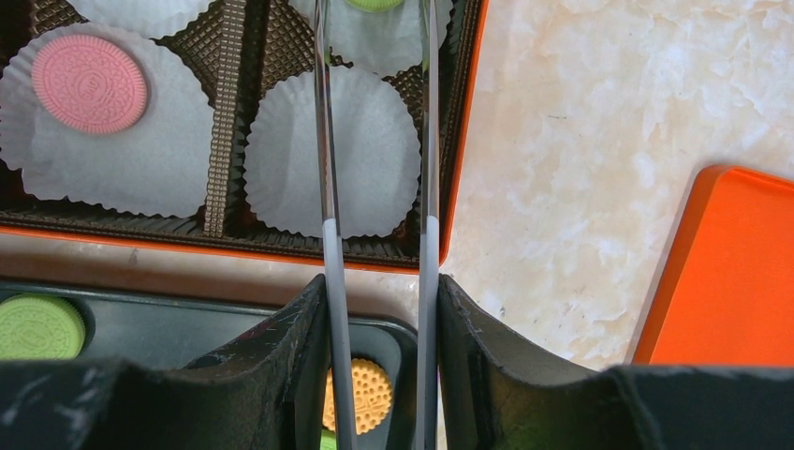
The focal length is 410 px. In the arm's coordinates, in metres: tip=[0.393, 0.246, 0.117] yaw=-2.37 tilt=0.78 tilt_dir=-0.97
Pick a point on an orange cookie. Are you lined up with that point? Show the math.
Orange cookie: at (371, 379)
Spot straight below the gripper: (373, 262)
Gap right in the picture ≈ 0.004 m
Gap up in the picture ≈ -0.081 m
Picture right, in the arm's axes = (cos(yaw), sin(yaw)) = (cos(-2.37), sin(-2.37)) = (-0.717, -0.697)
Picture up, in the arm's axes = (-sin(yaw), cos(yaw)) = (0.697, -0.717)
Move = gap right · picture right + gap up · picture up = 0.004 · (-0.717, -0.697) + (-0.081) · (0.697, -0.717) = (-0.059, 0.055) m
Target = tip + move = (0.393, 0.246) + (-0.059, 0.055) = (0.334, 0.301) m
Length of the move = √((-0.059)² + 0.055²) = 0.081 m
Lined up (within 0.02 m)? 0.081 ≥ 0.02, so no
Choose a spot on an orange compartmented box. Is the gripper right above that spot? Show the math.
Orange compartmented box: at (720, 316)
Spot straight below the gripper: (373, 262)
Gap right in the picture ≈ 0.267 m
Gap up in the picture ≈ -0.060 m
Picture right, in the arm's axes = (cos(yaw), sin(yaw)) = (cos(-2.37), sin(-2.37)) = (-0.717, -0.697)
Picture up, in the arm's axes = (-sin(yaw), cos(yaw)) = (0.697, -0.717)
Move = gap right · picture right + gap up · picture up = 0.267 · (-0.717, -0.697) + (-0.060) · (0.697, -0.717) = (-0.233, -0.143) m
Target = tip + move = (0.393, 0.246) + (-0.233, -0.143) = (0.160, 0.103) m
Length of the move = √((-0.233)² + (-0.143)²) = 0.273 m
Lined up (within 0.02 m)? 0.273 ≥ 0.02, so no
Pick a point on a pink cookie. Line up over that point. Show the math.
Pink cookie: at (89, 84)
Spot straight below the gripper: (373, 262)
Gap right in the picture ≈ -0.131 m
Gap up in the picture ≈ 0.084 m
Picture right, in the arm's axes = (cos(yaw), sin(yaw)) = (cos(-2.37), sin(-2.37)) = (-0.717, -0.697)
Picture up, in the arm's axes = (-sin(yaw), cos(yaw)) = (0.697, -0.717)
Move = gap right · picture right + gap up · picture up = -0.131 · (-0.717, -0.697) + 0.084 · (0.697, -0.717) = (0.152, 0.031) m
Target = tip + move = (0.393, 0.246) + (0.152, 0.031) = (0.545, 0.277) m
Length of the move = √(0.152² + 0.031²) = 0.155 m
Lined up already (within 0.02 m)? 0.155 ≥ 0.02, so no
